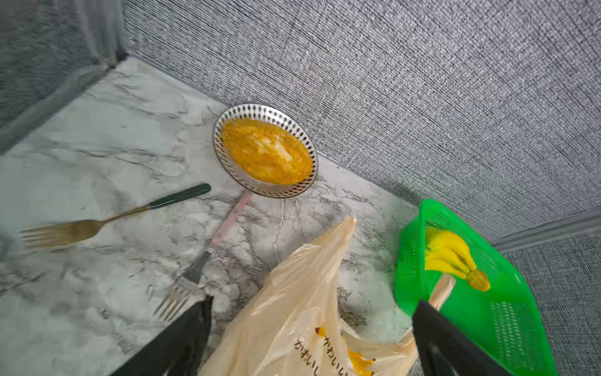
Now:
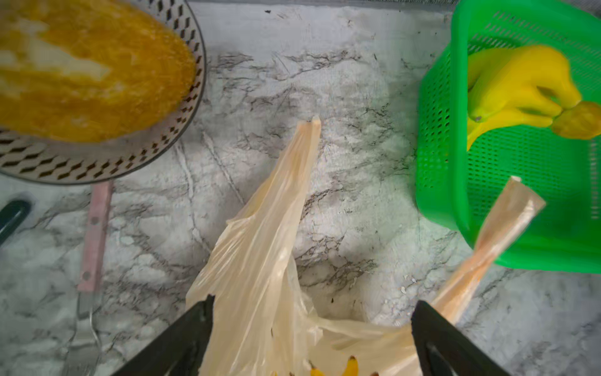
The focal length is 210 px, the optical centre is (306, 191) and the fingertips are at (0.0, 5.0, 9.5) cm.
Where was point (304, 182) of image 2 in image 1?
[346, 243]
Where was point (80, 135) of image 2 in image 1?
[261, 173]
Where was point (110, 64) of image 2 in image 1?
[293, 158]
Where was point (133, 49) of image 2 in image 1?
[301, 157]
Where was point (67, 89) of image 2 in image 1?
[278, 158]
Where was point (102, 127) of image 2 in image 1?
[271, 175]
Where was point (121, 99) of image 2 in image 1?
[287, 170]
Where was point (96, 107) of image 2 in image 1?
[279, 168]
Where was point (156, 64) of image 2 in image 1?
[303, 165]
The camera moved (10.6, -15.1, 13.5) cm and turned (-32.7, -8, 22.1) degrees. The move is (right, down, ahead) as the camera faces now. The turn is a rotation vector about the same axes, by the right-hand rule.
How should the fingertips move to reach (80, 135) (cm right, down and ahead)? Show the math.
Same point in image 1: (261, 173)
Lens distortion: small
Without the rotation = (261, 173) rotated by (32.7, 8, -22.1) degrees = (254, 54)
Disparity in x = 254 - 80 = 174 px
Pixels from centre = 254 - 306 = -52 px
Depth = (focal length * move right - pixels from centre * move ahead) / disparity = (210 * 10.6 - (-52) * 13.5) / 174 = (2226 - (-702)) / 174 = 2928 / 174 = 16.8 cm
Right of the camera ~ -18.2 cm
Down from the camera ~ -4.2 cm
Offset = (right, down, depth) - fingertips = (-18.2, -4.2, 16.8) - (0.0, 5.0, 9.5) = (-18.2, -9.2, 7.3) cm
Would closing now pinch that exact spot? no
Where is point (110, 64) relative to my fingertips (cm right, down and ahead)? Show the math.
Same point in image 1: (293, 158)
Lens distortion: small
Without the rotation = (293, 158) rotated by (32.7, 8, -22.1) degrees = (280, 13)
Disparity in x = 280 - 110 = 170 px
Pixels from centre = 280 - 306 = -26 px
Depth = (focal length * move right - pixels from centre * move ahead) / disparity = (210 * 10.6 - (-26) * 13.5) / 170 = (2226 - (-351)) / 170 = 2577 / 170 = 15.2 cm
Right of the camera ~ -14.3 cm
Down from the camera ~ -8.7 cm
Offset = (right, down, depth) - fingertips = (-14.3, -8.7, 15.2) - (0.0, 5.0, 9.5) = (-14.3, -13.7, 5.7) cm
Would closing now pinch that exact spot? no
